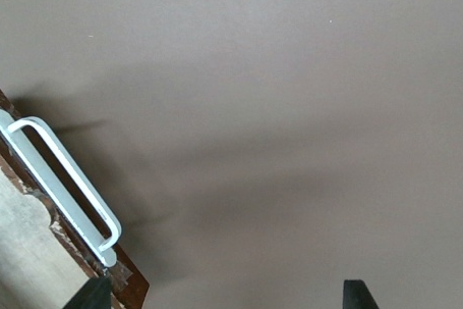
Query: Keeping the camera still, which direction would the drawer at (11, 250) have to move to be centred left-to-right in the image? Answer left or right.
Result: right
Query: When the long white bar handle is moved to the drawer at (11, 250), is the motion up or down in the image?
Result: down
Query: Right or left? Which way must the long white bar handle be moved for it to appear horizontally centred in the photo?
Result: right
